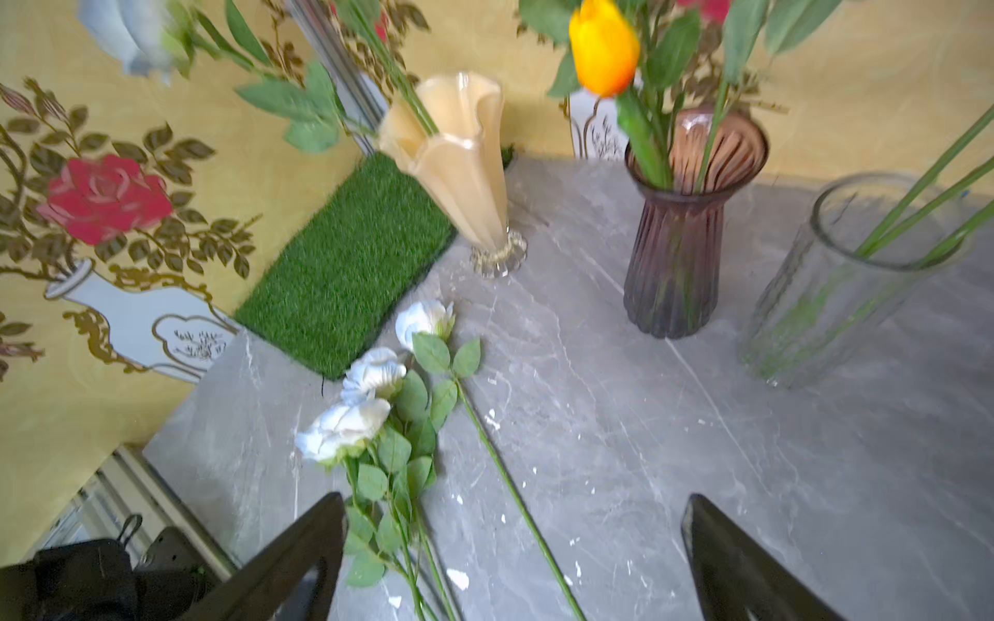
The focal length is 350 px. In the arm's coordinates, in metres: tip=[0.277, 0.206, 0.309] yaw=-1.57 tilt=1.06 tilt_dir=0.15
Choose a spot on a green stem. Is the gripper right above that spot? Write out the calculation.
Green stem: at (492, 449)
Where the gripper would land: (589, 546)
Gap right in the image ≈ -0.098 m
Gap up in the image ≈ 0.088 m
Image right, in the arm's axes = (cos(yaw), sin(yaw)) = (cos(-1.57), sin(-1.57)) = (0.001, -1.000)
Image up, in the arm's axes = (-sin(yaw), cos(yaw)) = (1.000, 0.001)
Move = gap right · image right + gap up · image up = -0.098 · (0.001, -1.000) + 0.088 · (1.000, 0.001) = (0.088, 0.098) m
Target = tip + move = (0.277, 0.206) + (0.088, 0.098) = (0.365, 0.304) m
Distance to move = √(0.088² + 0.098²) = 0.132 m
Lined up (within 0.02 m)? 0.132 ≥ 0.02, so no
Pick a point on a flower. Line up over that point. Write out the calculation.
Flower: at (602, 35)
Where the gripper would land: (589, 546)
Gap right in the image ≈ 0.052 m
Gap up in the image ≈ 0.194 m
Image right, in the arm's axes = (cos(yaw), sin(yaw)) = (cos(-1.57), sin(-1.57)) = (0.001, -1.000)
Image up, in the arm's axes = (-sin(yaw), cos(yaw)) = (1.000, 0.001)
Move = gap right · image right + gap up · image up = 0.052 · (0.001, -1.000) + 0.194 · (1.000, 0.001) = (0.194, -0.052) m
Target = tip + move = (0.277, 0.206) + (0.194, -0.052) = (0.471, 0.154) m
Distance to move = √(0.194² + (-0.052)²) = 0.201 m
Already lined up (within 0.02 m)? 0.201 ≥ 0.02, so no
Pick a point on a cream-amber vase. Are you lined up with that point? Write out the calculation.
Cream-amber vase: at (453, 162)
Where the gripper would land: (589, 546)
Gap right in the image ≈ -0.081 m
Gap up in the image ≈ 0.296 m
Image right, in the arm's axes = (cos(yaw), sin(yaw)) = (cos(-1.57), sin(-1.57)) = (0.001, -1.000)
Image up, in the arm's axes = (-sin(yaw), cos(yaw)) = (1.000, 0.001)
Move = gap right · image right + gap up · image up = -0.081 · (0.001, -1.000) + 0.296 · (1.000, 0.001) = (0.296, 0.081) m
Target = tip + move = (0.277, 0.206) + (0.296, 0.081) = (0.573, 0.287) m
Distance to move = √(0.296² + 0.081²) = 0.307 m
Lined up (within 0.02 m)? 0.307 ≥ 0.02, so no
